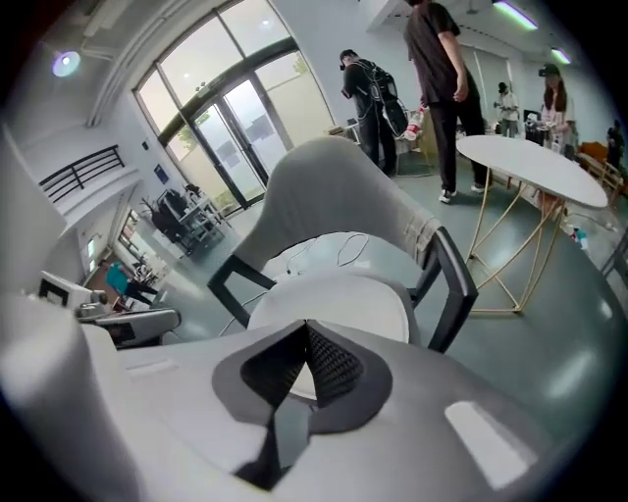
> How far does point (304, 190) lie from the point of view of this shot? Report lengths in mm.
Looking through the camera, point (304, 190) is about 395 mm away.
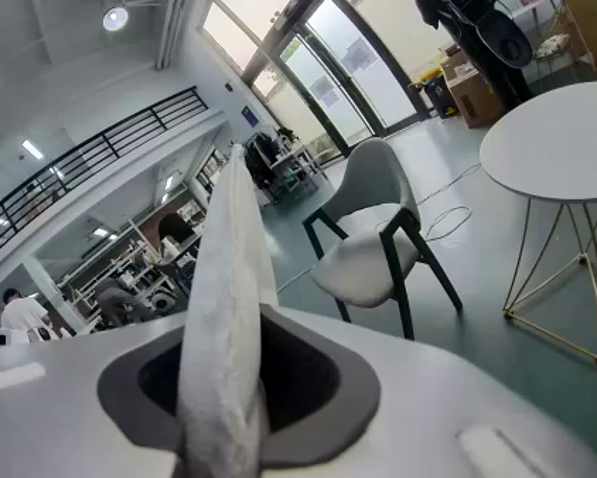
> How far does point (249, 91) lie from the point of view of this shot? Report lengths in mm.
Looking through the camera, point (249, 91) is about 3828 mm away.
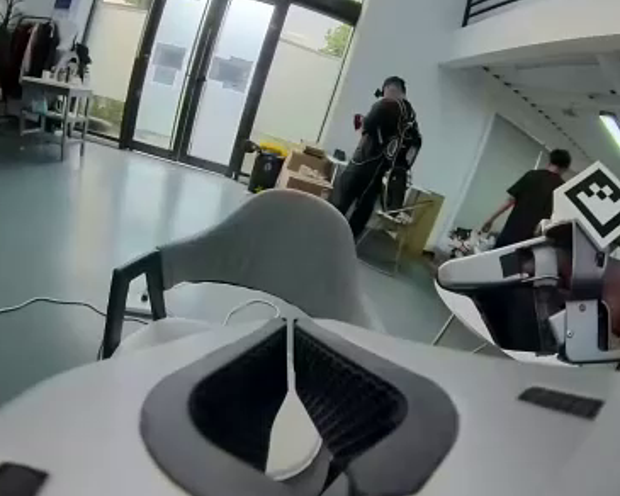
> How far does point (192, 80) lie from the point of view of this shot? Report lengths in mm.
Looking through the camera, point (192, 80) is about 2514 mm away.
